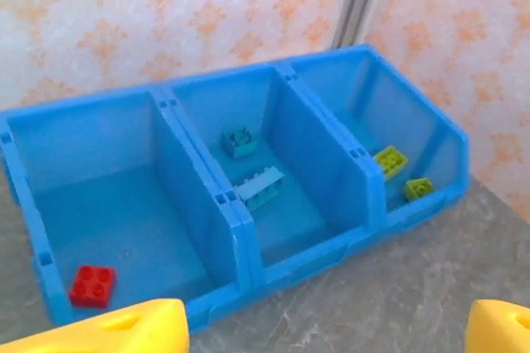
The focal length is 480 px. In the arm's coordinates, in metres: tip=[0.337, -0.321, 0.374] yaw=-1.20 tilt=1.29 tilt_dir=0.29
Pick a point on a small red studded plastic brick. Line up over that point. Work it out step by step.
Small red studded plastic brick: pixel (91, 286)
Where the gripper would land: below the picture
Offset right in the picture ≈ -0.129 m
Offset up in the picture ≈ 0.185 m
Picture right, in the arm's axes = (cos(yaw), sin(yaw)) = (cos(-1.20), sin(-1.20)) = (0.362, -0.932)
Picture up, in the arm's axes = (-sin(yaw), cos(yaw)) = (0.932, 0.362)
Move = offset right × picture right + offset up × picture up = -0.129 × (0.362, -0.932) + 0.185 × (0.932, 0.362) = (0.126, 0.187) m
Goal = tip + move = (0.337, -0.321) + (0.126, 0.187) = (0.463, -0.134) m
Length of the move = √(0.126² + 0.187²) = 0.225 m
Lined up before moving (within 0.02 m)? 0.225 ≥ 0.02, so no
